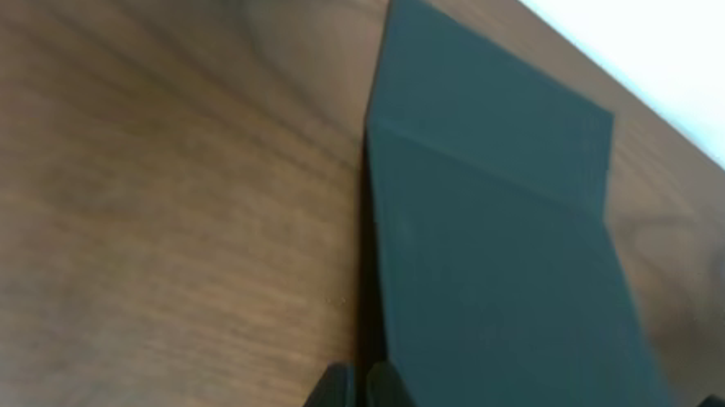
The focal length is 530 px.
point (x=38, y=185) distance from lens (cm): 18
point (x=715, y=100) distance from viewpoint (cm): 42
depth gap point (x=578, y=175) vs point (x=153, y=213) (cm): 15
camera-to-point (x=182, y=265) distance (cm): 21
point (x=445, y=54) distance to camera (cm): 29
point (x=490, y=398) depth from viewpoint (cm): 22
